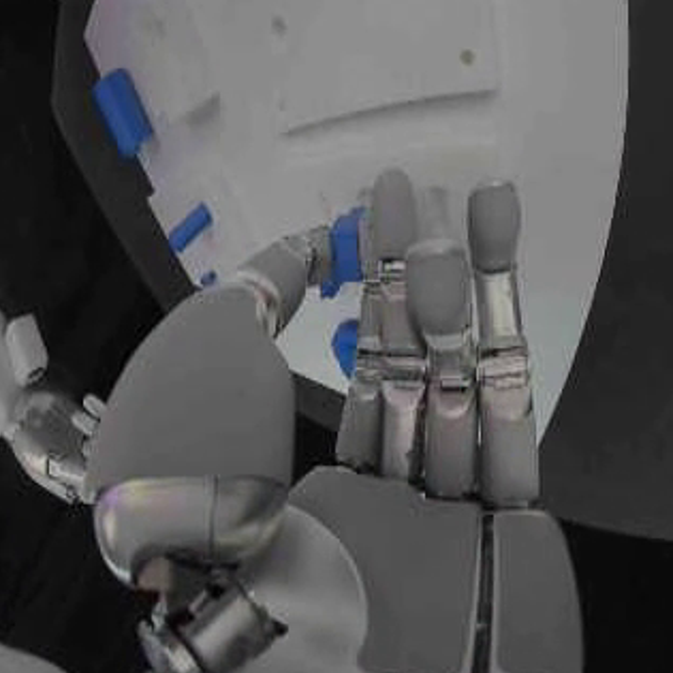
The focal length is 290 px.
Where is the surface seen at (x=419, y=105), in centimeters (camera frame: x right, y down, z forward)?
(3.3, -7.2, 9.8)

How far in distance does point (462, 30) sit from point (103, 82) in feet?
0.812

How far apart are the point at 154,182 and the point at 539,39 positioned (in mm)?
307

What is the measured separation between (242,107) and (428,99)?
102 mm

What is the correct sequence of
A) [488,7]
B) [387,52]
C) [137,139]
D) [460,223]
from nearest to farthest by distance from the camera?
1. [488,7]
2. [387,52]
3. [460,223]
4. [137,139]

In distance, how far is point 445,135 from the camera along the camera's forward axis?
3.97 inches

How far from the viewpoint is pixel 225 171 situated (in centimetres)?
17.7

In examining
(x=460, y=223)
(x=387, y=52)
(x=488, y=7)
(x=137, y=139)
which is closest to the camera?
(x=488, y=7)

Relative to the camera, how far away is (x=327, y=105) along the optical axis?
0.112m

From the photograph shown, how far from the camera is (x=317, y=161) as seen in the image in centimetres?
13.8

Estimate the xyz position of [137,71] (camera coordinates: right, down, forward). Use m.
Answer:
(-0.154, -0.160, 0.155)

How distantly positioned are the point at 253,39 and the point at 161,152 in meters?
0.150

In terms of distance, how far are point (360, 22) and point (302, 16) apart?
27 mm

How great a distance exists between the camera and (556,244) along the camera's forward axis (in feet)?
0.351

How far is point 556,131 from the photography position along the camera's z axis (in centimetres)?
7.9

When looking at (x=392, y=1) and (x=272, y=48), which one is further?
(x=272, y=48)

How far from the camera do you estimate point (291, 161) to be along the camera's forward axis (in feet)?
0.480

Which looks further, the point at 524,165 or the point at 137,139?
the point at 137,139

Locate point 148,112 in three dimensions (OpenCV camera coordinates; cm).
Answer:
(-15.5, -14.5, 18.1)

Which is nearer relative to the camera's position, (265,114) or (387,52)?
(387,52)

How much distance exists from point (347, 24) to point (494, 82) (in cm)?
5.7

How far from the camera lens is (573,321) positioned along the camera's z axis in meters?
0.125

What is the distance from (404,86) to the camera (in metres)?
0.092
